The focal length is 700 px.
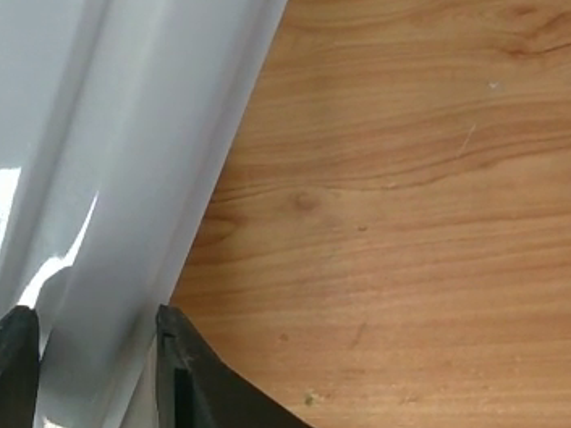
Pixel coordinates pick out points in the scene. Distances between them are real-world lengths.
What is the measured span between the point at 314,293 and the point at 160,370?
19.2 centimetres

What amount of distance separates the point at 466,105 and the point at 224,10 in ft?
0.593

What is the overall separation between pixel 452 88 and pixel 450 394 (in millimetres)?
128

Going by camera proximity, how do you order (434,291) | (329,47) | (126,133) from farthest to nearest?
(434,291) > (329,47) > (126,133)

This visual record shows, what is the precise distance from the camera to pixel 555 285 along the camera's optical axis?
30.7cm

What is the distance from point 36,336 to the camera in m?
0.122

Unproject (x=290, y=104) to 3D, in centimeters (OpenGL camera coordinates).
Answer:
(0.0, 4.4, -29.0)

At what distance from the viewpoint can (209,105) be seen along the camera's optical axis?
134 mm

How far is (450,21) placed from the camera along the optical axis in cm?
28.6

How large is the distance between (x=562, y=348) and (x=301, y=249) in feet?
0.366

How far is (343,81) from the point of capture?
0.948 ft

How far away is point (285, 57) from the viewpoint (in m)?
0.287

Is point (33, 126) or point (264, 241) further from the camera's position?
point (264, 241)

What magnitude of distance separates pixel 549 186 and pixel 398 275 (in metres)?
0.065

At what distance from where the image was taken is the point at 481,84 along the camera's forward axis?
0.291 metres

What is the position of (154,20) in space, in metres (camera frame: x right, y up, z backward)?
(-0.025, 0.037, -0.132)

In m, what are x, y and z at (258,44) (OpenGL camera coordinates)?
(-0.006, 0.032, -0.135)

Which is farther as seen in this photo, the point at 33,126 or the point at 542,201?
the point at 542,201

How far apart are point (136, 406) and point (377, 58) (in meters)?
0.181

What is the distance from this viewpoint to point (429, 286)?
1.005 ft

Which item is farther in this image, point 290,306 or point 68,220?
point 290,306

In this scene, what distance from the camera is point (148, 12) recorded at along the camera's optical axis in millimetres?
132

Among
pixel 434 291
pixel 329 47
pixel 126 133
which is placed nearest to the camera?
pixel 126 133
